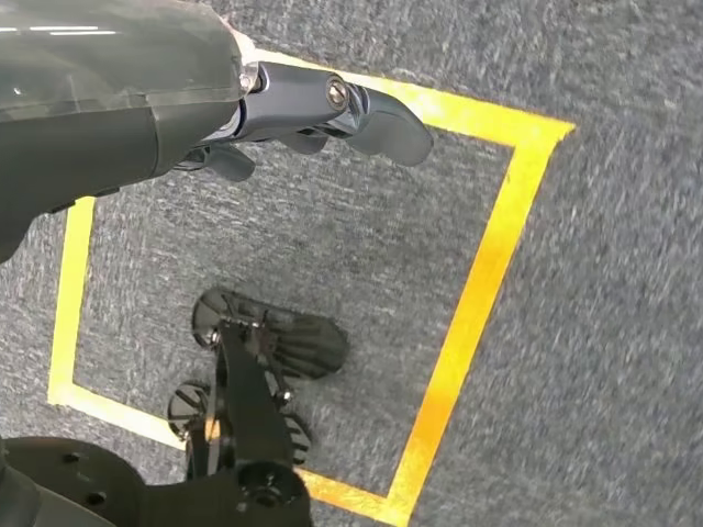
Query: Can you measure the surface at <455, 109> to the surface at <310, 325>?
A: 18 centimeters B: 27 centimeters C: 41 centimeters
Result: A
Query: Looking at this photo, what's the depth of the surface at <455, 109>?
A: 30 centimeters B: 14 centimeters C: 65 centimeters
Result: A
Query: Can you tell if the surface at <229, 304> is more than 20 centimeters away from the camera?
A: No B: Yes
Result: B
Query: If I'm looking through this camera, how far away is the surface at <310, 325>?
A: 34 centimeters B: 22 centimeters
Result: A
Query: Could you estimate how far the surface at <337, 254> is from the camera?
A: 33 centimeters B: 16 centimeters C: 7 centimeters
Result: A
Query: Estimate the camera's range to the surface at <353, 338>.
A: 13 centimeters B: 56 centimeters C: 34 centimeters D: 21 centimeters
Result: C
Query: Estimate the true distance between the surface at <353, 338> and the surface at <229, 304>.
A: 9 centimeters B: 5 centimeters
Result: A
